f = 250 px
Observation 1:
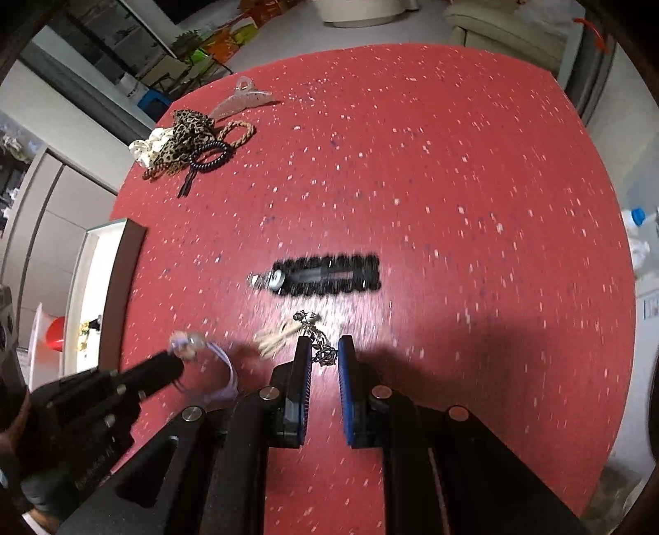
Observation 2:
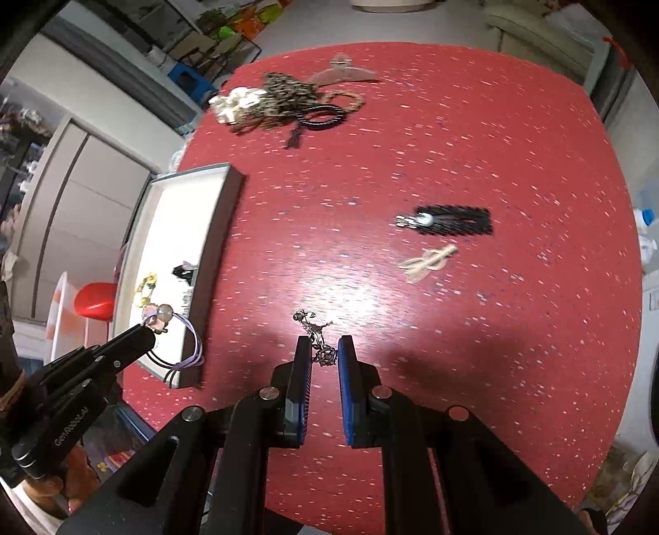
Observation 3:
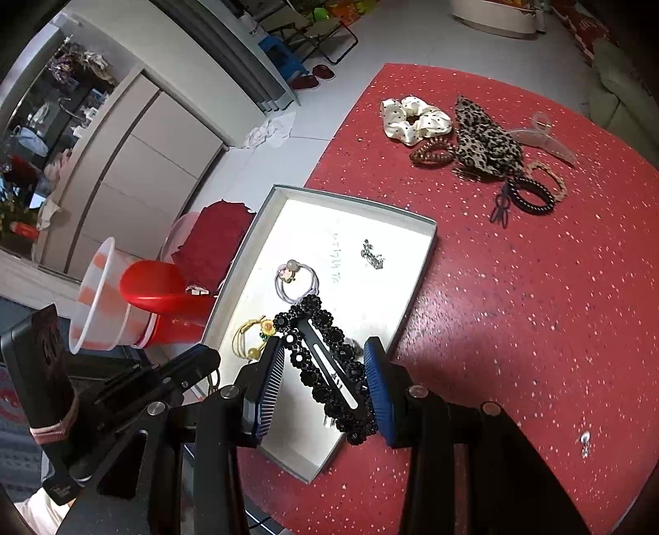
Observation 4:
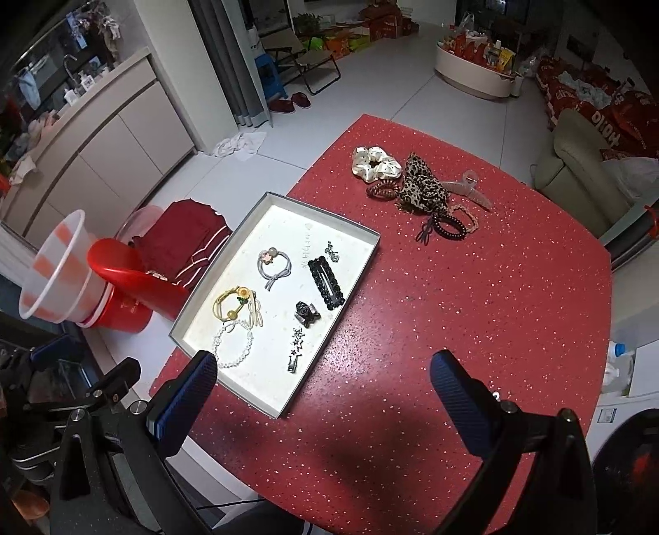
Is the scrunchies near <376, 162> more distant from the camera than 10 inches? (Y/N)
Y.
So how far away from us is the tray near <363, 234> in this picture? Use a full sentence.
The distance from the camera to the tray near <363, 234> comes out to 14.7 inches.
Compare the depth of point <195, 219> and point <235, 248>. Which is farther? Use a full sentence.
Of point <195, 219> and point <235, 248>, the one farther from the camera is point <195, 219>.
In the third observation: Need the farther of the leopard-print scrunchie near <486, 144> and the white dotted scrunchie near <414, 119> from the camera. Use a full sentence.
Out of the leopard-print scrunchie near <486, 144> and the white dotted scrunchie near <414, 119>, the one further from the camera is the white dotted scrunchie.
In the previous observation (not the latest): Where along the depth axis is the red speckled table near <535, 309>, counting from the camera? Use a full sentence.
The depth of the red speckled table near <535, 309> is 7.3 inches.
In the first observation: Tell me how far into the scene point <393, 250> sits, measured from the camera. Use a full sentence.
Point <393, 250> is at a depth of 6.9 inches.
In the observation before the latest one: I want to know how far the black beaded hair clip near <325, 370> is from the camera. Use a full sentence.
The black beaded hair clip near <325, 370> appears at a camera distance of 4.6 inches.
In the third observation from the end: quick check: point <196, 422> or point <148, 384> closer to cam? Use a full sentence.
Comparing how far point <196, 422> and point <148, 384> are from the camera, the nearer is point <196, 422>.
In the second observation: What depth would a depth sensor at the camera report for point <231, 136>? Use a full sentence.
The range from the camera to point <231, 136> is 13.8 inches.
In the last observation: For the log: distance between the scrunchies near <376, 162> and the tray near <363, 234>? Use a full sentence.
As the crow flies, the scrunchies near <376, 162> to the tray near <363, 234> is 6.9 inches.
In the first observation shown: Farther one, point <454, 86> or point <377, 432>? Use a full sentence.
Between point <454, 86> and point <377, 432>, the object deeper in the scene is point <454, 86>.
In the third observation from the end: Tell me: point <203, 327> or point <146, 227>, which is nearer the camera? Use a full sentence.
Of point <203, 327> and point <146, 227>, the one in front from the camera's view is point <203, 327>.
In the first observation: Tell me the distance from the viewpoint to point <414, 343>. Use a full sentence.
The range from the camera to point <414, 343> is 6.2 inches.
